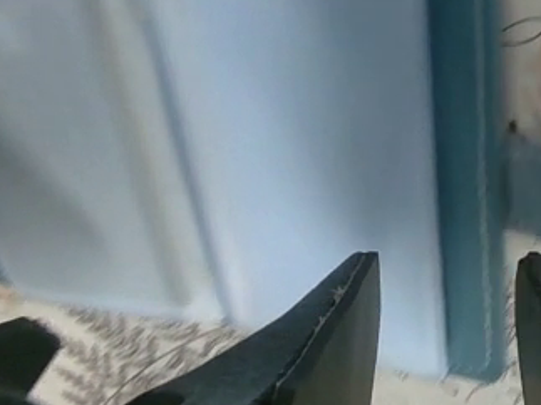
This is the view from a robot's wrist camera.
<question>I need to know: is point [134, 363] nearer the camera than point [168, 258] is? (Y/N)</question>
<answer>N</answer>
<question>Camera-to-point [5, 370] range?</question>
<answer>18 cm</answer>
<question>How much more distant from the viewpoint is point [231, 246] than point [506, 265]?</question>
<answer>3 cm</answer>
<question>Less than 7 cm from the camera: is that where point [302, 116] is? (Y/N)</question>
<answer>N</answer>
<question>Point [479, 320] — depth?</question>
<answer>16 cm</answer>
